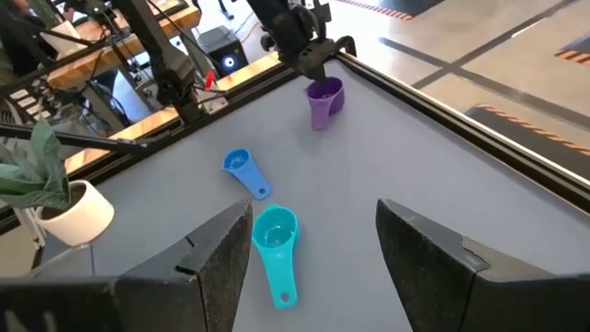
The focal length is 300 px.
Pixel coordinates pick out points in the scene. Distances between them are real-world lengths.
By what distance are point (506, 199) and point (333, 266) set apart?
23.6 cm

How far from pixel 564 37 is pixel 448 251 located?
8.714ft

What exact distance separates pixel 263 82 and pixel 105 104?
4.289 ft

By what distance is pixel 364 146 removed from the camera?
519 millimetres

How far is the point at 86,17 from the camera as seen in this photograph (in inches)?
65.55

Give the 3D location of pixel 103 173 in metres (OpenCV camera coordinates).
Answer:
(-0.437, 0.016, 0.687)

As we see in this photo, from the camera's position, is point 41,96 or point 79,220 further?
point 41,96

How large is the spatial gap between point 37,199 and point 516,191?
70.1 centimetres

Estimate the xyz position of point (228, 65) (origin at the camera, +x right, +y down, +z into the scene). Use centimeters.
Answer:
(-48.6, -75.5, 223.1)

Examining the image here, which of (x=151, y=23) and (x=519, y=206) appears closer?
(x=519, y=206)

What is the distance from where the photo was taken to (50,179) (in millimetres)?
484

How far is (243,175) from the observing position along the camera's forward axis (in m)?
0.530

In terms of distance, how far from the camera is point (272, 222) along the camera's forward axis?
0.445 m

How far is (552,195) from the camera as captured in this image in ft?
1.198

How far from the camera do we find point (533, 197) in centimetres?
37.0

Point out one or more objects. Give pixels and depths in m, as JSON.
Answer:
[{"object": "teal cup", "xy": [275, 234], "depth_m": 0.444}, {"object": "blue cup", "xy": [241, 168], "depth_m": 0.541}]

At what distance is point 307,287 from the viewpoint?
380 millimetres

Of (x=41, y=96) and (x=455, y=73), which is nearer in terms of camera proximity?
(x=41, y=96)
